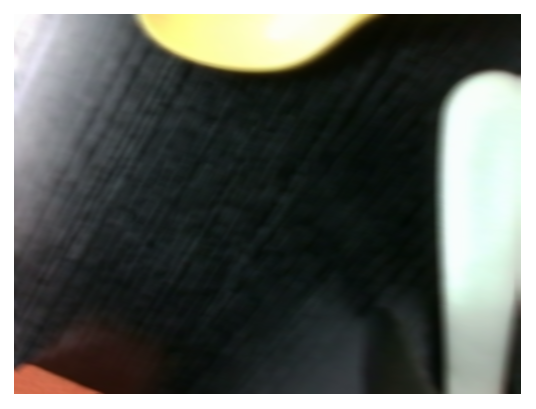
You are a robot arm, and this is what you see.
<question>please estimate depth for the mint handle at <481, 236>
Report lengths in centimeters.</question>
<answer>~12.1 centimeters</answer>
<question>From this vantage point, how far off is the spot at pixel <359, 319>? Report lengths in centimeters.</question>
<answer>~13.7 centimeters</answer>
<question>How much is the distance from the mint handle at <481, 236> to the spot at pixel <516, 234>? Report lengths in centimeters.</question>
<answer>~0.8 centimeters</answer>
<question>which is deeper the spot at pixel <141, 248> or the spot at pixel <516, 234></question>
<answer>the spot at pixel <141, 248></answer>
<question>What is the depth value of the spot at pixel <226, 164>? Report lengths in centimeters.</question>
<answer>~13.2 centimeters</answer>
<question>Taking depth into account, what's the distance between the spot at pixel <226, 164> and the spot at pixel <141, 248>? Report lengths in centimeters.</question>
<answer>~3.6 centimeters</answer>
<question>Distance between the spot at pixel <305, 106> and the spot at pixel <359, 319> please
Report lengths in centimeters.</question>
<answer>~6.1 centimeters</answer>
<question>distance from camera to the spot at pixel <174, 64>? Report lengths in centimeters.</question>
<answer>~12.9 centimeters</answer>
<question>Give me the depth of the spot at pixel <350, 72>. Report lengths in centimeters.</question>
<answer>~12.2 centimeters</answer>
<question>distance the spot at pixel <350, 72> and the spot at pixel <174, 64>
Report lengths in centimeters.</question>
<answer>~4.6 centimeters</answer>
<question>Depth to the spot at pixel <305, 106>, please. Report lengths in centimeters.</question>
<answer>~12.5 centimeters</answer>
